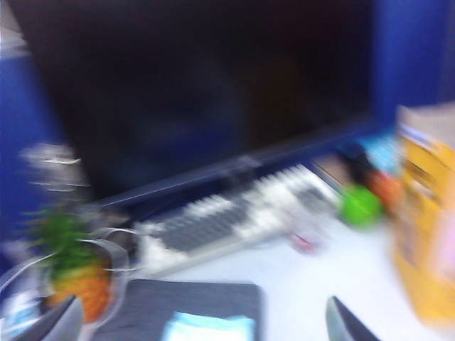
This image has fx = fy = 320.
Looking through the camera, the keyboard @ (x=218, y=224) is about 0.705 metres away.
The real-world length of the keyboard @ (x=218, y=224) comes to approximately 0.454 metres.
